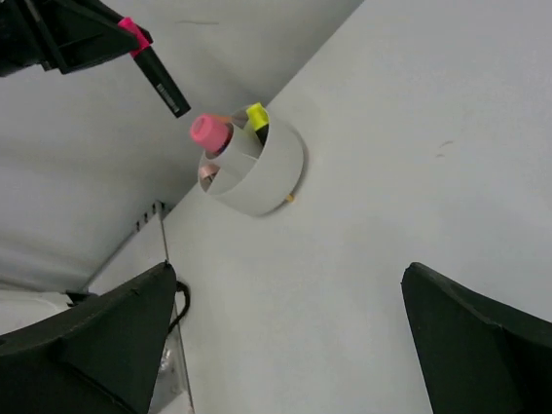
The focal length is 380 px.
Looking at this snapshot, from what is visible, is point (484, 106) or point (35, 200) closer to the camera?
point (484, 106)

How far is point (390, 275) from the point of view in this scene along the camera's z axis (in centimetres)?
40.9

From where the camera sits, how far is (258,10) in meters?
0.697

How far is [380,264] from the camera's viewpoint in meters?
0.423

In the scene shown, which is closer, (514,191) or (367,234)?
(514,191)

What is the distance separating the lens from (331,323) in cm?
43.5

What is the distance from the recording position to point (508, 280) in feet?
1.076

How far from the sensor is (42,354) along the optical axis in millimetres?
72

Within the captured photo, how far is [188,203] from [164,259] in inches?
4.70

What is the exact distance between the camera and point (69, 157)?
765 mm

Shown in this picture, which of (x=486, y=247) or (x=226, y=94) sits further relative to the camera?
(x=226, y=94)

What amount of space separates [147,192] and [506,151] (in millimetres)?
715

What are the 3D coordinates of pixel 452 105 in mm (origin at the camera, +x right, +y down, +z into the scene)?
(209, -120, 444)

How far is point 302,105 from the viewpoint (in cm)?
64.6

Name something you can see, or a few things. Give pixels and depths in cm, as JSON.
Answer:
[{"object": "stubby pink-and-black highlighter", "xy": [161, 74], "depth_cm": 40.1}]

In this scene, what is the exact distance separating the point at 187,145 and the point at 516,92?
2.023 ft

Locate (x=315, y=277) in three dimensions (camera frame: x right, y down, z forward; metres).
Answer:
(0.050, 0.088, 0.478)

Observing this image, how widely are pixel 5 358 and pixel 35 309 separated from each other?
0.514 metres
